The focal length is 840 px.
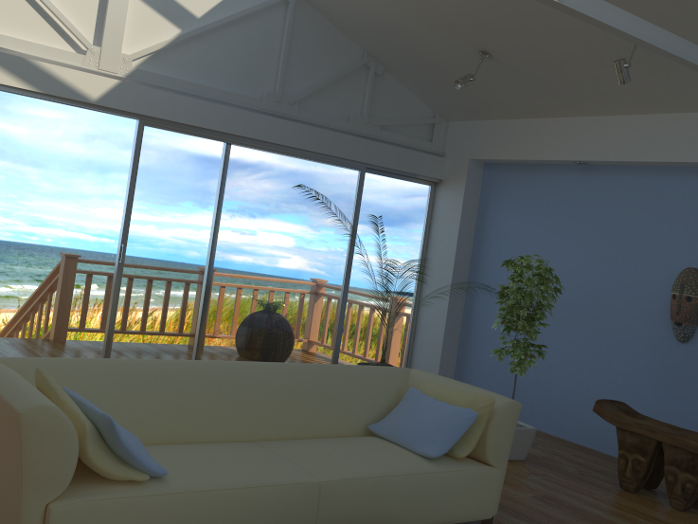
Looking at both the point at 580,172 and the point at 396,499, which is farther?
the point at 580,172

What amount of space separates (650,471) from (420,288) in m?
3.12

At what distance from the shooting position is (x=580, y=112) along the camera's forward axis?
6.47 metres

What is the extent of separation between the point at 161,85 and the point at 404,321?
123 inches

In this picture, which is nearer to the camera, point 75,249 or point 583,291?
point 583,291

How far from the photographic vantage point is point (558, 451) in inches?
242

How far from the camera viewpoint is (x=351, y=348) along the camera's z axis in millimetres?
7523

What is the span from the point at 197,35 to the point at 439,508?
406 centimetres

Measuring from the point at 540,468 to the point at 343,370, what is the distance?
6.13 ft

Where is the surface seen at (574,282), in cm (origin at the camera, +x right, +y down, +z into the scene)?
(182, 17, 669)

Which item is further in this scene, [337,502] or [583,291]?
[583,291]

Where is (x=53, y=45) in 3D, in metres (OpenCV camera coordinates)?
(-2.00, -1.46, 5.76)

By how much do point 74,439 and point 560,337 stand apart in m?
4.65

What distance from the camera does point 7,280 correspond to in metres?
12.0

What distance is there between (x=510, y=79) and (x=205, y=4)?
241 centimetres

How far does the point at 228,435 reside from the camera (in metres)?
3.95

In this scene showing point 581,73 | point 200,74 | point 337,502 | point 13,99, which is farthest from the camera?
point 13,99

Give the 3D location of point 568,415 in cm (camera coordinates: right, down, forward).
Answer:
(174, 122, 661)

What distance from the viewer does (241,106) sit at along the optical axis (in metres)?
6.56

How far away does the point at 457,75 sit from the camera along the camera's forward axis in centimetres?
684

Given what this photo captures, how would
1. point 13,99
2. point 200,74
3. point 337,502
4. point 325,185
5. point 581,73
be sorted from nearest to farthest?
point 337,502, point 581,73, point 200,74, point 325,185, point 13,99

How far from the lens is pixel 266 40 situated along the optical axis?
21.9 feet

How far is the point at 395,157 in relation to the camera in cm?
742
